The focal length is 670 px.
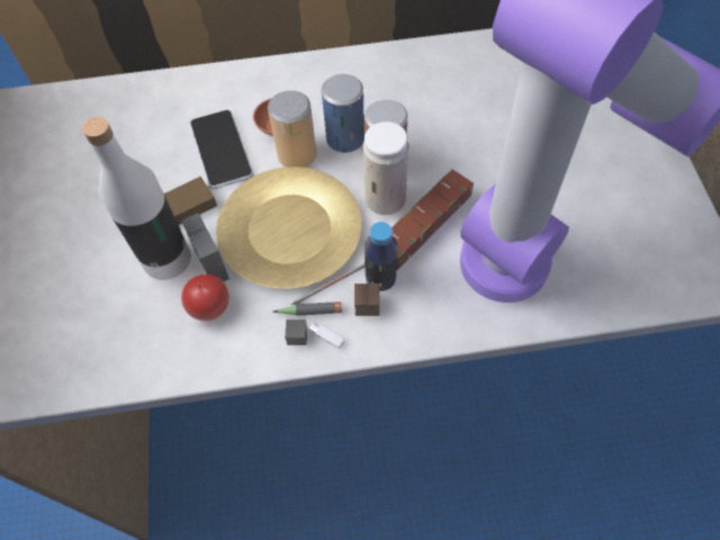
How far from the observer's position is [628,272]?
3.299 feet

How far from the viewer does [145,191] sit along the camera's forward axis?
858 mm

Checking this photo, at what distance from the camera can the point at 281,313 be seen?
0.977 m

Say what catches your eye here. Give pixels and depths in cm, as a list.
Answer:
- jar (385,168): 95.7 cm
- bottle (137,206): 85.9 cm
- box (430,214): 102.3 cm
- pencil (329,284): 100.1 cm

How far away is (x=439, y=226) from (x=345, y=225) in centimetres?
14.6

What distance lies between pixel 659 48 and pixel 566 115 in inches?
4.57

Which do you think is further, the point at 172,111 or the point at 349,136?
the point at 172,111

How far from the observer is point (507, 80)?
3.955 ft

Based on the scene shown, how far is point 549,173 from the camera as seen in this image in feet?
2.473

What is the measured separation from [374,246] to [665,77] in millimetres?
405

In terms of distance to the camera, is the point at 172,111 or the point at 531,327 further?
the point at 172,111

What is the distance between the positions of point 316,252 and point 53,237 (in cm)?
42.1

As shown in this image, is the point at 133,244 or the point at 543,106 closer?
the point at 543,106

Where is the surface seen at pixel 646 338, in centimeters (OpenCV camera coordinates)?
(83.8, 19.9, 196.0)

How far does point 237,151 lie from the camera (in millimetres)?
1129

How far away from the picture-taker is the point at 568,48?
57.7cm

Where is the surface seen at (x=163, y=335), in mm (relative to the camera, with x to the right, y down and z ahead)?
(-285, 96, 973)

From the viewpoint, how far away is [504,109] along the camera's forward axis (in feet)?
3.843
